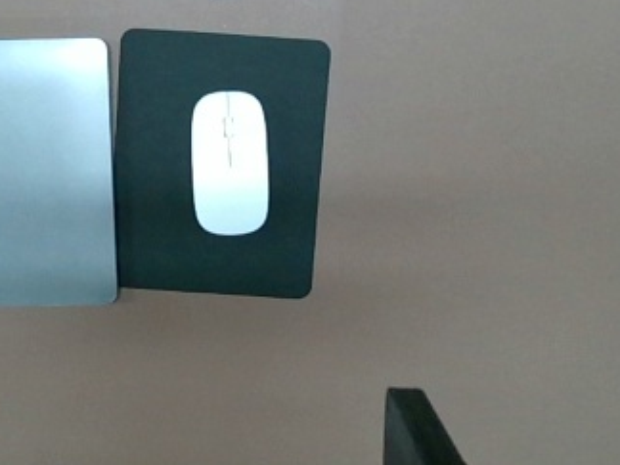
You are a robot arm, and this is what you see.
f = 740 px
Give the along-axis distance from the fingertip plane to the white mouse at (230, 161). A rough figure will do.
~42 centimetres
Is the gripper's aim off the white mouse at (230, 161) by no more than 1 centimetre? True or false?
false
